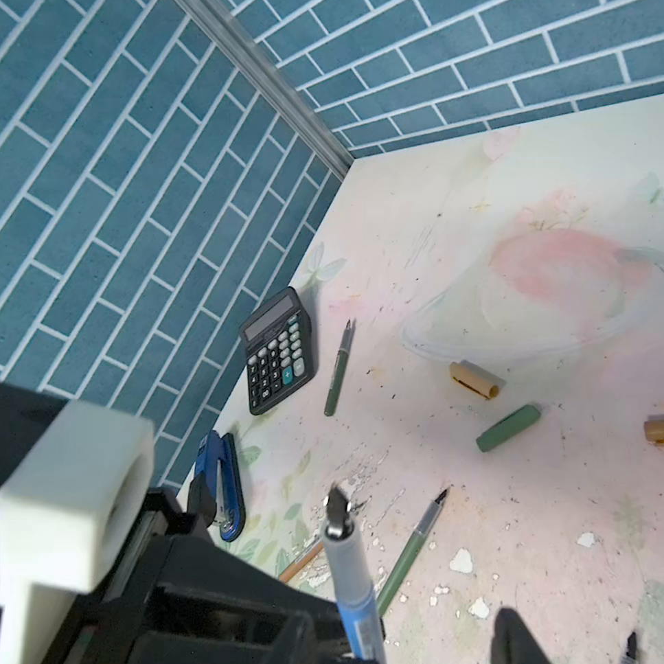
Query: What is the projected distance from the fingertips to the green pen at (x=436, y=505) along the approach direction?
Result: 25.2 centimeters along the approach axis.
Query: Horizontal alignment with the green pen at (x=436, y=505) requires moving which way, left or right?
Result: Right, no doubt.
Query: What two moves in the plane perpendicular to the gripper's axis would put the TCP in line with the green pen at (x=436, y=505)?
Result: It's 4.0 centimeters right and 19.6 centimeters down in the gripper's frame.
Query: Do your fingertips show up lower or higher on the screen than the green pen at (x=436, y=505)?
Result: In the image, the fingertips appear lower than the green pen at (x=436, y=505).
